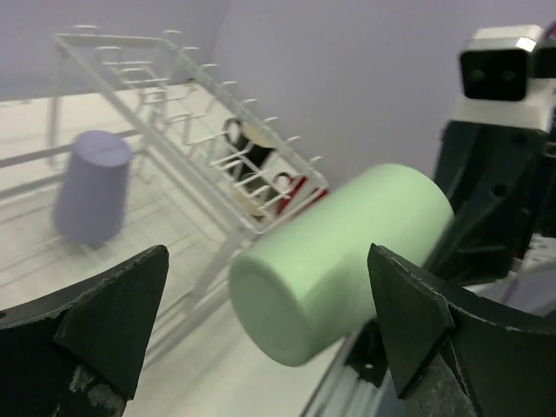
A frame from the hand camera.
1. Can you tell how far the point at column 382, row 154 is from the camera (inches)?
31.9 in from the camera.
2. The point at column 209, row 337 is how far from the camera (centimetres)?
That's 47.7 cm.
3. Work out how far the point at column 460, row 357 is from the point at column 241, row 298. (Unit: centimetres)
Roughly 10.9 cm.
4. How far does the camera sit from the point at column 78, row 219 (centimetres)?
Roughly 40.2 cm from the viewpoint.
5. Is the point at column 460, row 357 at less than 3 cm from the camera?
no
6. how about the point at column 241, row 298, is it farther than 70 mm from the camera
yes
